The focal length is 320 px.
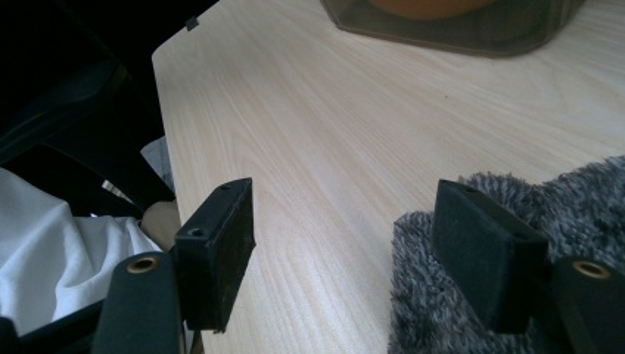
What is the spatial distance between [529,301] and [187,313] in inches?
2.88

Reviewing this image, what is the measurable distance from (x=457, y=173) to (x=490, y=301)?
0.371 feet

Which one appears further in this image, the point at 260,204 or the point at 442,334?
the point at 260,204

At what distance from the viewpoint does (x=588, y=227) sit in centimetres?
11.1

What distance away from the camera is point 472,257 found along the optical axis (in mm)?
78

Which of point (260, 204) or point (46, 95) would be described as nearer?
point (260, 204)

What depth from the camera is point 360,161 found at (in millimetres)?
206

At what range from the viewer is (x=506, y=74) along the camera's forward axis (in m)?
0.19

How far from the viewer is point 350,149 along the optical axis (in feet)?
0.71

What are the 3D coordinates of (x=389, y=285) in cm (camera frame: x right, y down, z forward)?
(3.7, 5.2, 15.4)

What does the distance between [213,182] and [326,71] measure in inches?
5.33

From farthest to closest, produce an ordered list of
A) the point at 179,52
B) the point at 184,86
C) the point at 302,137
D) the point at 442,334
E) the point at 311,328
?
1. the point at 179,52
2. the point at 184,86
3. the point at 302,137
4. the point at 311,328
5. the point at 442,334

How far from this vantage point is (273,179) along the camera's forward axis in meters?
0.23

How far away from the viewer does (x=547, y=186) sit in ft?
0.42

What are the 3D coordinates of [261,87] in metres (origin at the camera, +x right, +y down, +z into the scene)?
(-0.050, -0.087, 0.314)

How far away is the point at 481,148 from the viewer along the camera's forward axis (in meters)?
0.17

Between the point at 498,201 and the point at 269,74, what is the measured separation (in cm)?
25.7

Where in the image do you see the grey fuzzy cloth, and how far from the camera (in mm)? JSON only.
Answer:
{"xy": [582, 199], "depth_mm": 115}
